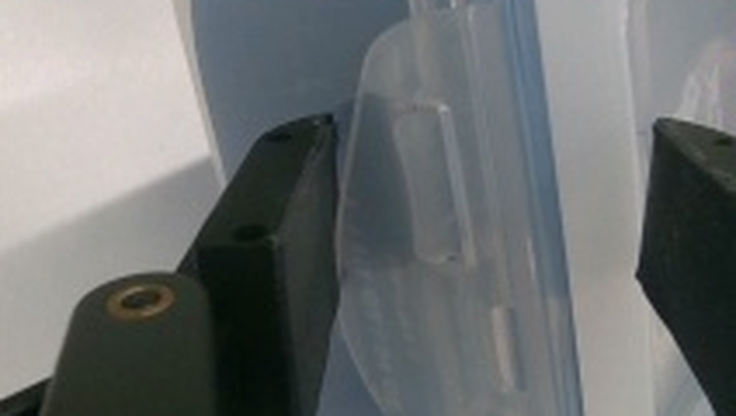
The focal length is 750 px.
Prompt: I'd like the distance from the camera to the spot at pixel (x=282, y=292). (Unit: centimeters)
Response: 8.1 cm.

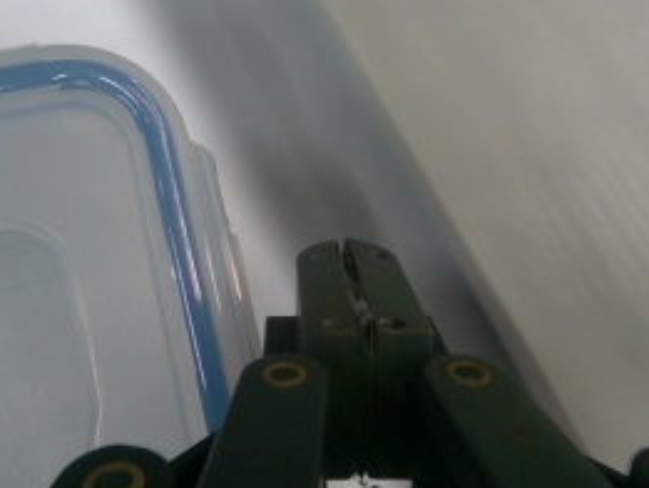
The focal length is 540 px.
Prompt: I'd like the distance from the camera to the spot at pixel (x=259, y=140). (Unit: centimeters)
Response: 15.8 cm.

